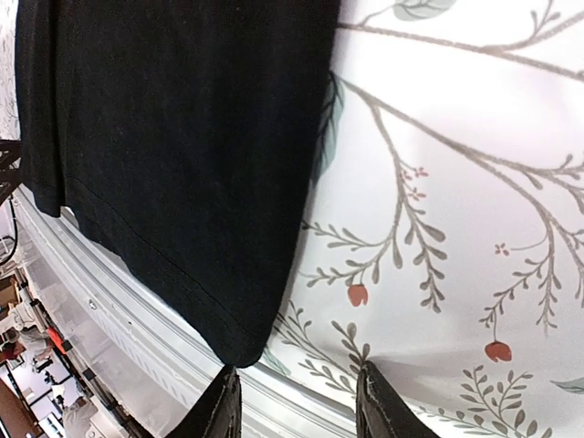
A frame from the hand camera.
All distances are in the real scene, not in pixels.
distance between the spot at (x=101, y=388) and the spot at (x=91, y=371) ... 6.1 cm.
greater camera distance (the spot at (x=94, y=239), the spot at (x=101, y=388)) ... The spot at (x=101, y=388).
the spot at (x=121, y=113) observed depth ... 10.6 cm.
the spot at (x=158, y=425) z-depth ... 35.6 cm.
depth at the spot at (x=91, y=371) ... 54.5 cm.
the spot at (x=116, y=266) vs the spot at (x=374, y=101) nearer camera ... The spot at (x=374, y=101).
